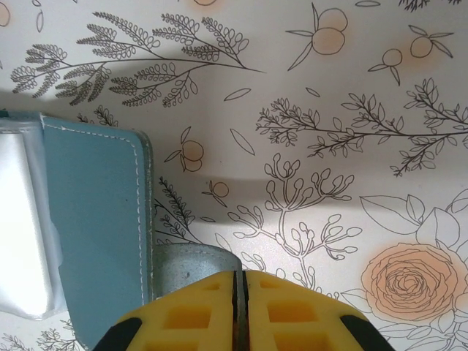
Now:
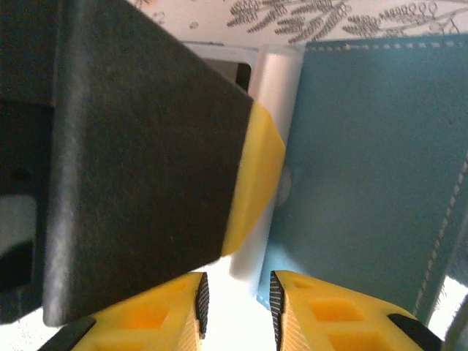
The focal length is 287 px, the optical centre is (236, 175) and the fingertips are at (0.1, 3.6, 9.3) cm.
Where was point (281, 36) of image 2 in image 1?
[62, 99]
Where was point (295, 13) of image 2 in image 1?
[67, 78]
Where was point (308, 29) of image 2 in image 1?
[82, 92]
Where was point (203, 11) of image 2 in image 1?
out of view
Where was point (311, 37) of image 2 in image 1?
[86, 98]
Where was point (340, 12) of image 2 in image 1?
[103, 74]
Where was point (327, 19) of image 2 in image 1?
[95, 82]
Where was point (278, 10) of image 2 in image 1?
[52, 76]
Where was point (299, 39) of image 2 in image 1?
[77, 101]
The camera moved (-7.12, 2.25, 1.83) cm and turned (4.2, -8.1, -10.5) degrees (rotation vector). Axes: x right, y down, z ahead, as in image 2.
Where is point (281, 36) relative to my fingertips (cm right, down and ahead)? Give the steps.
Same point in image 1: (62, 99)
Lens distortion: small
Without the rotation = (62, 99) rotated by (-4.2, 8.1, 10.5) degrees = (129, 101)
Disparity in x = 129 - 281 = -152 px
Pixels from centre = 129 - 236 = -107 px
Depth = (focal length * move right - pixels from centre * move ahead) / disparity = (287 * (-7.12) - (-107) * 1.83) / (-152) = (-2043.44 - (-195.81)) / (-152) = -1847.63 / (-152) = 12.2 cm
Right of the camera = (x - centre x) * depth / focal length = (281 - 236) * 12.2 / 287 = 1.9 cm
Down from the camera = (y - centre y) * depth / focal length = (36 - 175) * 12.2 / 287 = -5.9 cm
From the fingertips = (right, down, depth) - fingertips = (1.9, -5.9, 12.2) - (0.1, 3.6, 9.3) = (1.8, -9.5, 2.9) cm
Between the fingers? no
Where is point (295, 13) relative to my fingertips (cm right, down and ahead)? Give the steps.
Same point in image 1: (67, 78)
Lens distortion: small
Without the rotation = (67, 78) rotated by (-4.2, 8.1, 10.5) degrees = (137, 83)
Disparity in x = 137 - 295 = -158 px
Pixels from centre = 137 - 236 = -99 px
Depth = (focal length * move right - pixels from centre * move ahead) / disparity = (287 * (-7.12) - (-99) * 1.83) / (-158) = (-2043.44 - (-181.17)) / (-158) = -1862.27 / (-158) = 11.8 cm
Right of the camera = (x - centre x) * depth / focal length = (295 - 236) * 11.8 / 287 = 2.4 cm
Down from the camera = (y - centre y) * depth / focal length = (13 - 175) * 11.8 / 287 = -6.7 cm
From the fingertips = (right, down, depth) - fingertips = (2.4, -6.7, 11.8) - (0.1, 3.6, 9.3) = (2.3, -10.3, 2.5) cm
Between the fingers? no
